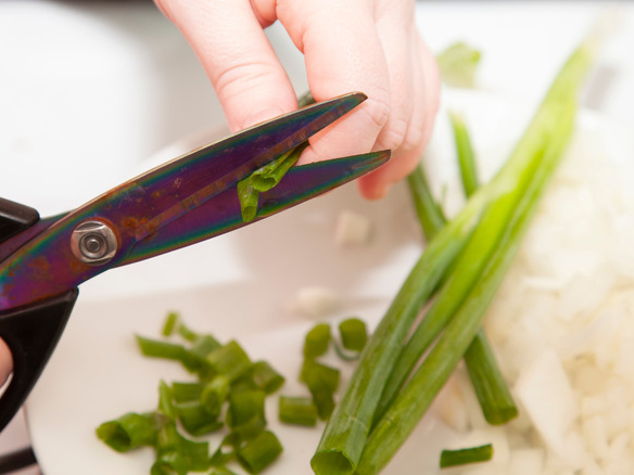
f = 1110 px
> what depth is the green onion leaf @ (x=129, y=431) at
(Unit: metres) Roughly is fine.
around 0.32 metres
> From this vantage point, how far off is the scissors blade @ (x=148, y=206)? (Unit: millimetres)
around 296 millimetres
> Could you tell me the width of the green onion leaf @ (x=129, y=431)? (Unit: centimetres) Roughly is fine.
around 1 centimetre
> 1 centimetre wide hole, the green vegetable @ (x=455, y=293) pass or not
no
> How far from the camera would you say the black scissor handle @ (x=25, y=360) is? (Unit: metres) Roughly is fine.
around 0.31 metres
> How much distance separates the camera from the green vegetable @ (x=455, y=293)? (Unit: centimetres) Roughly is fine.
around 35 centimetres
